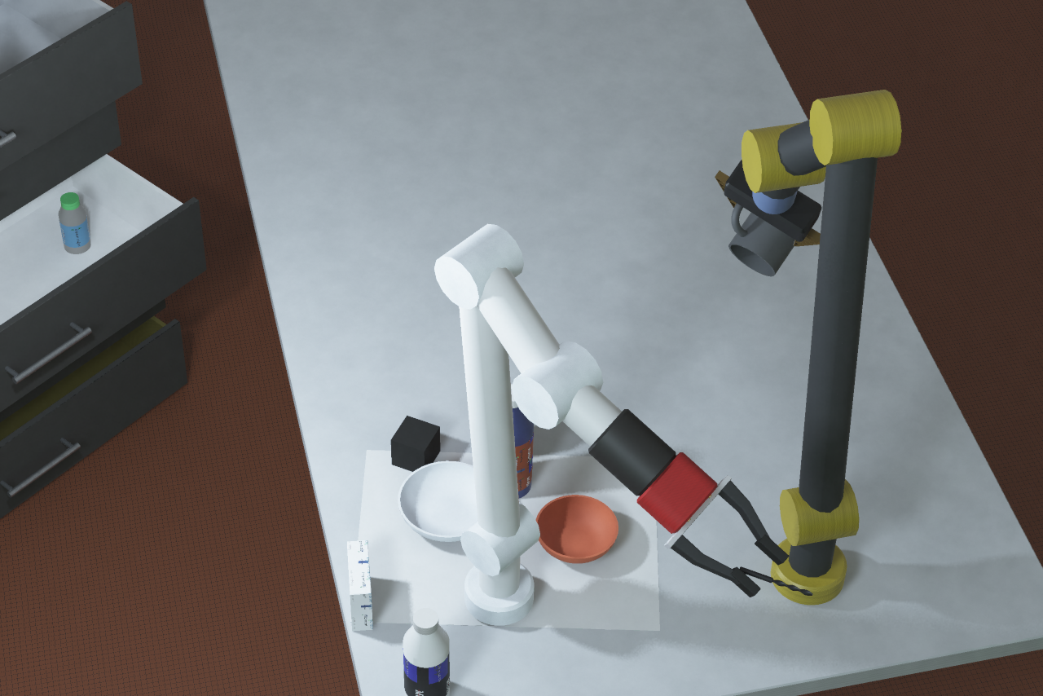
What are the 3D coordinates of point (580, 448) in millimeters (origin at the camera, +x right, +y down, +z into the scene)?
(80, 136, 2885)

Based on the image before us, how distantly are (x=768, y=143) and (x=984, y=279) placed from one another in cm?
176.2

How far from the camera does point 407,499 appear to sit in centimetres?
279.0

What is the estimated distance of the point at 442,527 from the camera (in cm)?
277.6

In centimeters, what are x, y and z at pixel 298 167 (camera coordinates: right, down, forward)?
(-34.3, -27.8, 328.3)

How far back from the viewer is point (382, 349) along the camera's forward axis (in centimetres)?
301.0

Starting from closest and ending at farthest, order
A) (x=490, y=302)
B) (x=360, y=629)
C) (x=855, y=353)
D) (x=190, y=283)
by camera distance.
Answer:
1. (x=490, y=302)
2. (x=855, y=353)
3. (x=360, y=629)
4. (x=190, y=283)

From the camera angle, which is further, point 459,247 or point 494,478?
point 494,478

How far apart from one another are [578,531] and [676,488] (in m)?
0.55

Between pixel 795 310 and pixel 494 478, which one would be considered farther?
pixel 795 310

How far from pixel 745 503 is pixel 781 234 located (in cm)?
51.9

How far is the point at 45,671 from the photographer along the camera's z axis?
11.038ft

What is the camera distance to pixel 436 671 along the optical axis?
2.52m

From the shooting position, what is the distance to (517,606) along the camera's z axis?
2652 mm

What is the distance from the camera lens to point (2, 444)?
3480 millimetres

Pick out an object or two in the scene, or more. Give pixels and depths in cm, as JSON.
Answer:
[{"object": "bottle", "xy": [426, 656], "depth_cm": 250.4}, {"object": "bowl", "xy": [439, 500], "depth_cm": 280.9}]

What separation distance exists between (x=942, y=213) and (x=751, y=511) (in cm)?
205.8

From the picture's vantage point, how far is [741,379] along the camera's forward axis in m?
2.98
